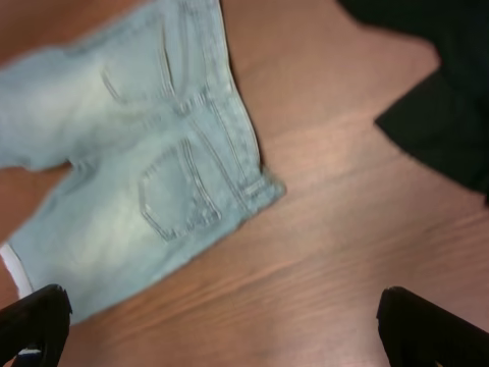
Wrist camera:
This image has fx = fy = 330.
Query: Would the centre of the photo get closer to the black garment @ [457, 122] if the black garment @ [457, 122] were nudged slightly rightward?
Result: No
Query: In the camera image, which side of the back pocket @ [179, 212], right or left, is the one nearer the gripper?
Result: Right
